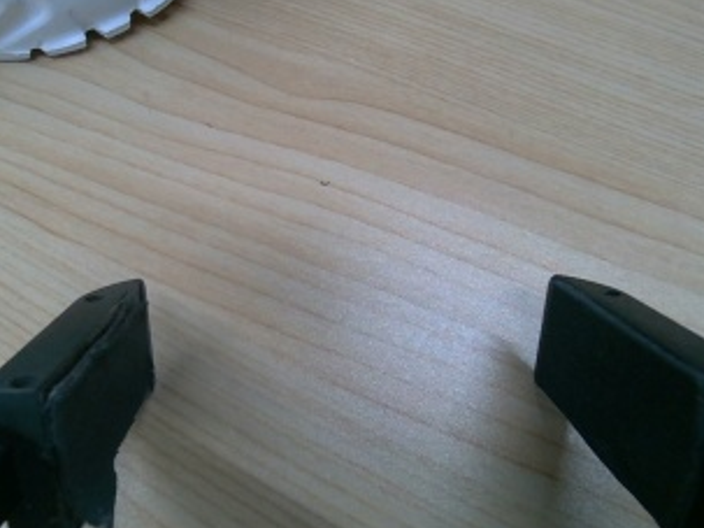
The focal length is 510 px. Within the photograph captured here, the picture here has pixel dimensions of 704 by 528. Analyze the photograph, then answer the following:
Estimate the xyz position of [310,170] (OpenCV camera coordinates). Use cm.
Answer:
(-1.1, -2.4, 13.0)

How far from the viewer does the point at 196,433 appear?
0.314ft

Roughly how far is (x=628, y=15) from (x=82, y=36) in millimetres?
170

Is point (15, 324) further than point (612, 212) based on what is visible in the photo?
No

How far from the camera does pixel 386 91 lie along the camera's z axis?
146 mm

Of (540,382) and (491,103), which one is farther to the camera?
(491,103)

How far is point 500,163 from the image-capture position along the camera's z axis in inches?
5.33

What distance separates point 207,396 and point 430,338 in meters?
0.048

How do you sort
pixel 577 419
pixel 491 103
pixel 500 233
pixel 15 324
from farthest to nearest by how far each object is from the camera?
1. pixel 491 103
2. pixel 500 233
3. pixel 15 324
4. pixel 577 419

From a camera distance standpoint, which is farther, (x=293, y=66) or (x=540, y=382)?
(x=293, y=66)

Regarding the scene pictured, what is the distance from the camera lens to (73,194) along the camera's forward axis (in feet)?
0.398

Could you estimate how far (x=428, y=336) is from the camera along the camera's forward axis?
110 millimetres

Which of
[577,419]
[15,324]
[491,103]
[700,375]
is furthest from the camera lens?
[491,103]

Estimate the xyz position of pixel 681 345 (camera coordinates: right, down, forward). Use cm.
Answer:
(4.2, 1.0, 6.8)

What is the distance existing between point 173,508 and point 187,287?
46mm

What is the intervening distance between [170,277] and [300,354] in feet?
0.115

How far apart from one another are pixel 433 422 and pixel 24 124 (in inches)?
5.17

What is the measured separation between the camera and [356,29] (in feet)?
0.523

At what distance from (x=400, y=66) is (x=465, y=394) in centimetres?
9.8

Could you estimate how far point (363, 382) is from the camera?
0.104m

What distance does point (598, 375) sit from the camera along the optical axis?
0.078 m

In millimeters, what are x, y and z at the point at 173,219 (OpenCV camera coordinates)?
(-44, -11, 120)

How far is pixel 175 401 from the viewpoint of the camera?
9.9 cm
